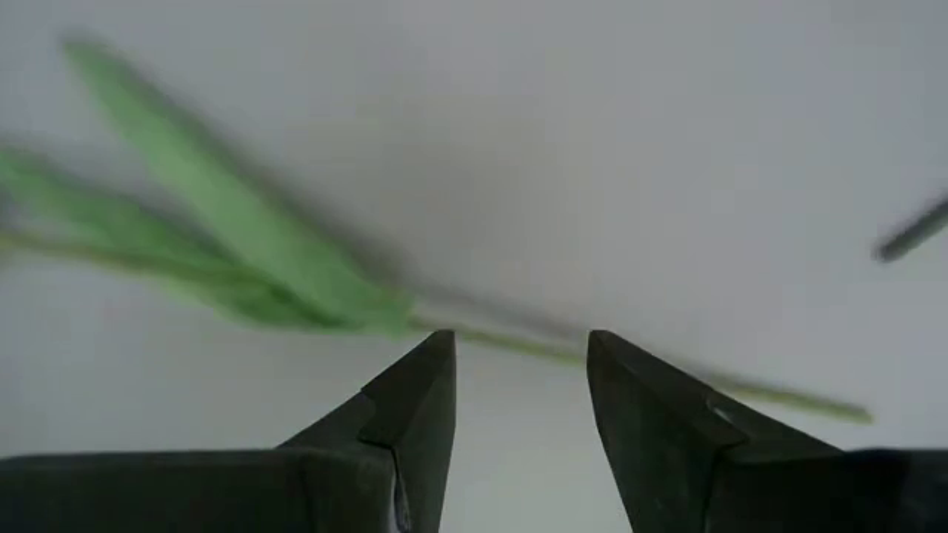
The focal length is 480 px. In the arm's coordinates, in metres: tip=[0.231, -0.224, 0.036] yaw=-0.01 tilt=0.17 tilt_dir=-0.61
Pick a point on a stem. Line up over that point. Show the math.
Stem: pixel (510, 344)
Spot straight below the gripper: (493, 276)
Error right in the image ≈ 0.005 m
Error up in the image ≈ -0.025 m
Image right, in the arm's axes = (cos(yaw), sin(yaw)) = (cos(-0.01), sin(-0.01)) = (1.000, -0.010)
Image up, in the arm's axes = (-sin(yaw), cos(yaw)) = (0.010, 1.000)
Move = error right × image right + error up × image up = 0.005 × (1.000, -0.010) + (-0.025) × (0.010, 1.000) = (0.005, -0.025) m
Goal = tip + move = (0.231, -0.224) + (0.005, -0.025) = (0.236, -0.249) m
Length of the move = √(0.005² + (-0.025)²) = 0.025 m
Lined up to begin with (within 0.02 m)? 0.025 ≥ 0.02, so no
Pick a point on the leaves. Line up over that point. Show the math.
Leaves: pixel (254, 243)
Spot straight below the gripper: (493, 276)
Error right in the image ≈ -0.064 m
Error up in the image ≈ 0.018 m
Image right, in the arm's axes = (cos(yaw), sin(yaw)) = (cos(-0.01), sin(-0.01)) = (1.000, -0.010)
Image up, in the arm's axes = (-sin(yaw), cos(yaw)) = (0.010, 1.000)
Move = error right × image right + error up × image up = -0.064 × (1.000, -0.010) + 0.018 × (0.010, 1.000) = (-0.064, 0.019) m
Goal = tip + move = (0.231, -0.224) + (-0.064, 0.019) = (0.167, -0.205) m
Length of the move = √((-0.064)² + 0.019²) = 0.067 m
Lined up to begin with (within 0.02 m)? 0.067 ≥ 0.02, so no
